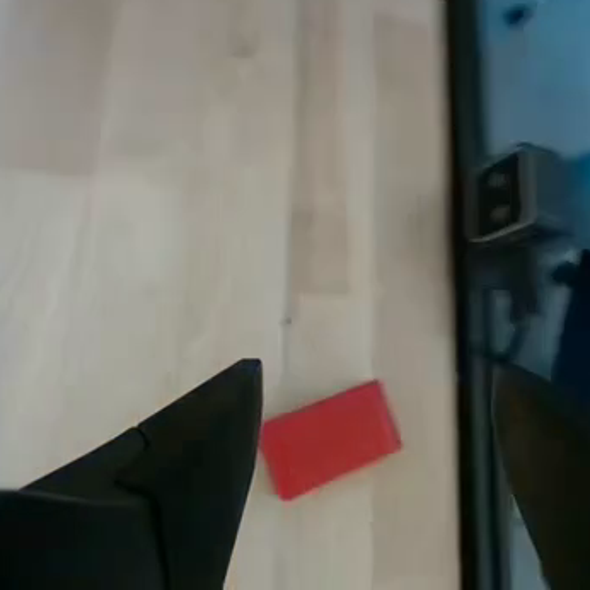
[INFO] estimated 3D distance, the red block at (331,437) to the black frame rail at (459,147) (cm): 18.4
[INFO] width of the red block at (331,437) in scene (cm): 3.5
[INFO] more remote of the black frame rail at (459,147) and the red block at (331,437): black frame rail
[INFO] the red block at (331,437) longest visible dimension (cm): 6.3
